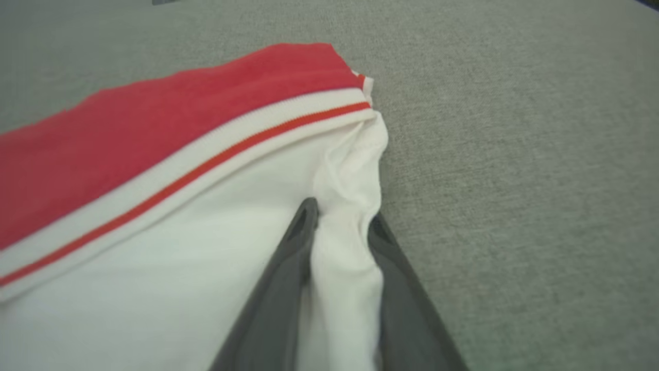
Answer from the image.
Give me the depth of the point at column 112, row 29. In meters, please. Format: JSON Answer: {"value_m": 0.185}
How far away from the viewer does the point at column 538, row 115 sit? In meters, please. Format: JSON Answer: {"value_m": 0.107}
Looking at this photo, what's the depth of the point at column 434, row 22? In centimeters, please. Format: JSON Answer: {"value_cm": 15.1}
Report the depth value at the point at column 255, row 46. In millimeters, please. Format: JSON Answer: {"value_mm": 150}
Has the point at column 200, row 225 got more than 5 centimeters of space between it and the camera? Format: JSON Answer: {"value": true}
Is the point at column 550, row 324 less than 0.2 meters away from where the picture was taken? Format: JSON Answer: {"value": true}
